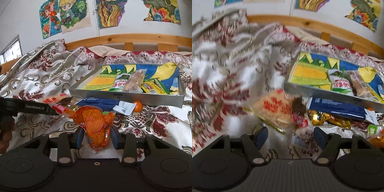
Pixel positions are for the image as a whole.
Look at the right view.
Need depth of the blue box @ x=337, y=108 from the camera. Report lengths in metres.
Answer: around 0.217 metres
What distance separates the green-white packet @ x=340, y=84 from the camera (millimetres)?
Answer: around 289 millimetres
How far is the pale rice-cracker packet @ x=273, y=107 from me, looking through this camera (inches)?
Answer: around 6.8 inches
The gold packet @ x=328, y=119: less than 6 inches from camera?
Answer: no
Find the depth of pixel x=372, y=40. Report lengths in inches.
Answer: around 19.0 inches
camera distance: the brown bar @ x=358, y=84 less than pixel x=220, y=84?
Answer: no
